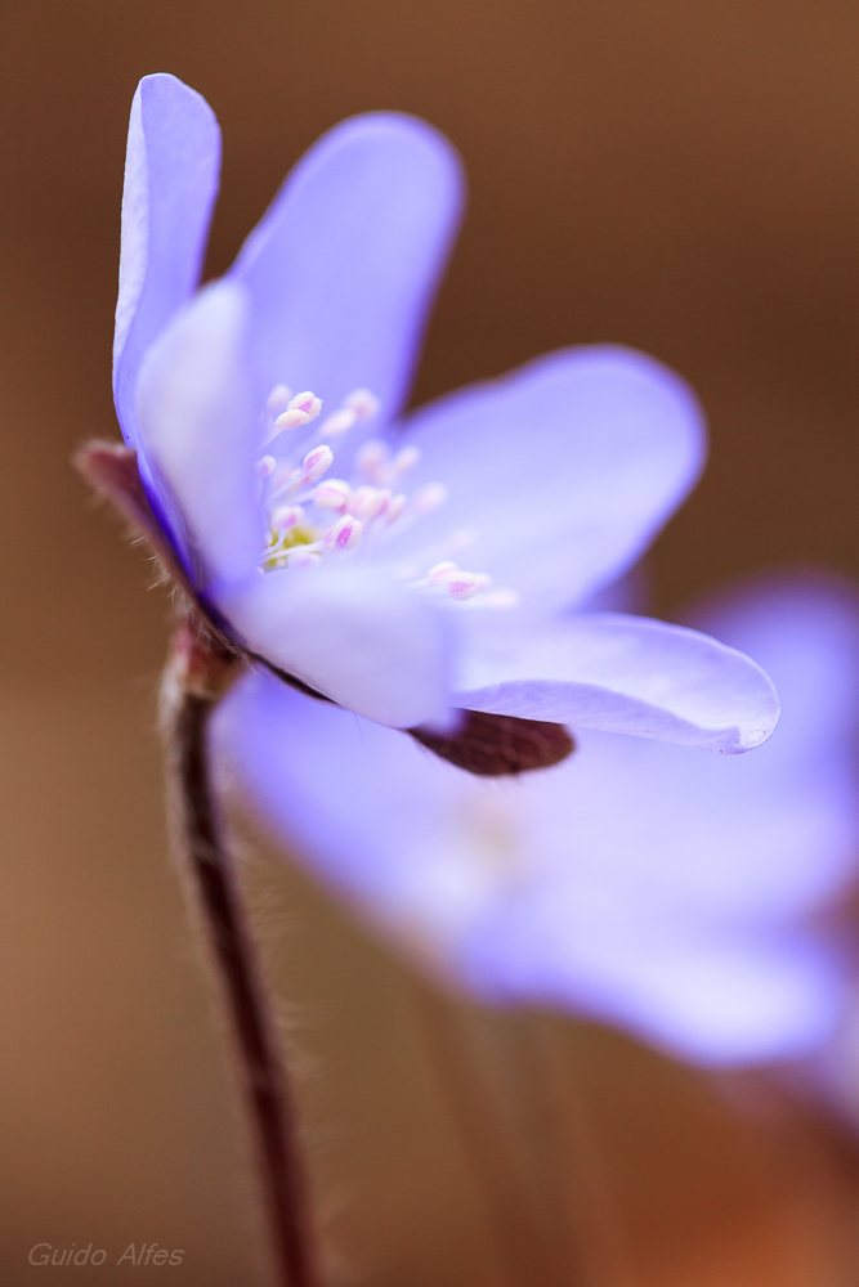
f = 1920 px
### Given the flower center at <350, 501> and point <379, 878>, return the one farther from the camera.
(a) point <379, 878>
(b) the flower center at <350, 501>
a

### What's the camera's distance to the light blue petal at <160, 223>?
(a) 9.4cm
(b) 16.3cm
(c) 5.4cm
c

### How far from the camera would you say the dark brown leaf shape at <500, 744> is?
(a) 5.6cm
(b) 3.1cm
a

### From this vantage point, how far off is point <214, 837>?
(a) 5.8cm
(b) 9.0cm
a

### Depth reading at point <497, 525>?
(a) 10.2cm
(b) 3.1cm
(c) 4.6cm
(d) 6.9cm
d

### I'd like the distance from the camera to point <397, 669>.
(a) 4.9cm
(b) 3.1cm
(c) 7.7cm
a

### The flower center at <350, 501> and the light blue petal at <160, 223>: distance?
1.2cm

